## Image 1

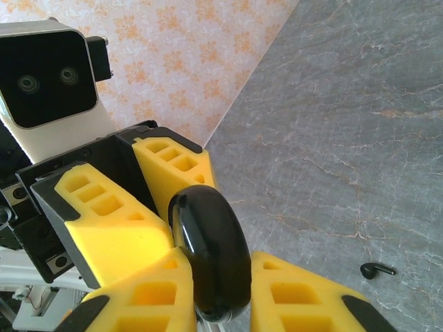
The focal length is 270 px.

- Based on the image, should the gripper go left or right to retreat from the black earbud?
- left
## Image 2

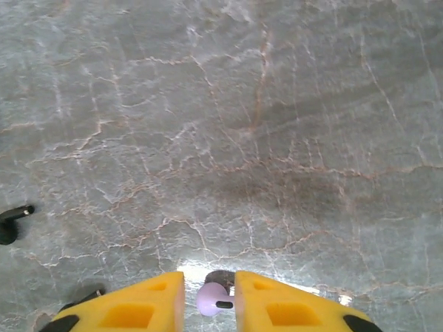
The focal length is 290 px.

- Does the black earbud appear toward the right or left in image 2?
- left
